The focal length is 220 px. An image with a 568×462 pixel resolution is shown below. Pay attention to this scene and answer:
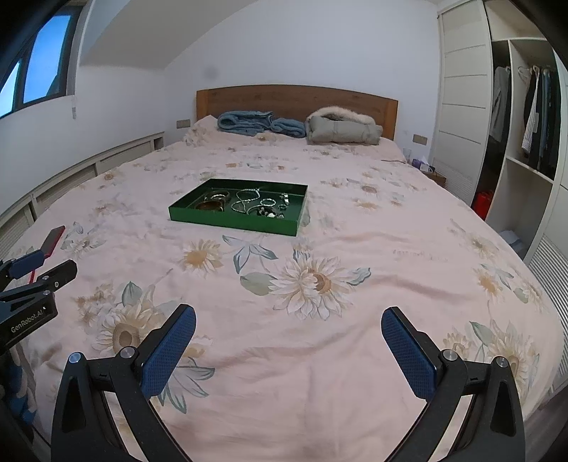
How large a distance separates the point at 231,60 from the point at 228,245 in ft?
6.717

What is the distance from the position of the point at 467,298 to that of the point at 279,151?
1.107m

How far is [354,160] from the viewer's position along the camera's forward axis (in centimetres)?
110.1

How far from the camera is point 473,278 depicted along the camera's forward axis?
12.69 inches

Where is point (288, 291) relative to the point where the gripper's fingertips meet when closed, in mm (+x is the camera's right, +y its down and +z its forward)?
(-1, 33, 175)

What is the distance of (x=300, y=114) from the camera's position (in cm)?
167.8

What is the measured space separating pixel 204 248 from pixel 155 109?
2.182 m

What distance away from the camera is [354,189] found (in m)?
0.672

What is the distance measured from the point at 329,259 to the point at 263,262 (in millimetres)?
110

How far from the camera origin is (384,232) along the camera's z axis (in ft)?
1.460

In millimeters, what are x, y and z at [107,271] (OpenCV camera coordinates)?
(-338, 54, 302)

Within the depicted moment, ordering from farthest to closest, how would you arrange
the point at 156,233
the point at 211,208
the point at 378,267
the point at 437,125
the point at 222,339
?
1. the point at 437,125
2. the point at 211,208
3. the point at 156,233
4. the point at 378,267
5. the point at 222,339

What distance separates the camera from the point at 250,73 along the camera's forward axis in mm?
1528

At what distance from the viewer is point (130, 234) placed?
1.327ft

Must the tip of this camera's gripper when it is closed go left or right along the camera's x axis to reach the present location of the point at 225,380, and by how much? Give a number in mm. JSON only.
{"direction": "left", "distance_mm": 68}

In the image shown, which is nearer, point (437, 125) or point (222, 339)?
point (222, 339)

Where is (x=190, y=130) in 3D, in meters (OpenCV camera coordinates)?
(-0.777, -0.883, 1.452)

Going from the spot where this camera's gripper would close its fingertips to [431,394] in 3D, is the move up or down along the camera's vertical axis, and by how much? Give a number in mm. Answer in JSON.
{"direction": "down", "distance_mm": 17}

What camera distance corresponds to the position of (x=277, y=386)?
0.193m

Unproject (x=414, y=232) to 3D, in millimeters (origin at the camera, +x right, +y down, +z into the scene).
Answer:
(294, -22, 455)

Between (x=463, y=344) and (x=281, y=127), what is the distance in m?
1.635

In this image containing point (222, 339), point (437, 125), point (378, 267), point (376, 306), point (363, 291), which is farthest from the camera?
point (437, 125)

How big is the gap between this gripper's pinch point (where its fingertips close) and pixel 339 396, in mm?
145

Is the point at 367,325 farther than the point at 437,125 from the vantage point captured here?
No

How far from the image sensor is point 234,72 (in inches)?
60.03

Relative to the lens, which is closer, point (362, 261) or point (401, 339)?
point (401, 339)

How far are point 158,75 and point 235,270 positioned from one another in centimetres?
237.7
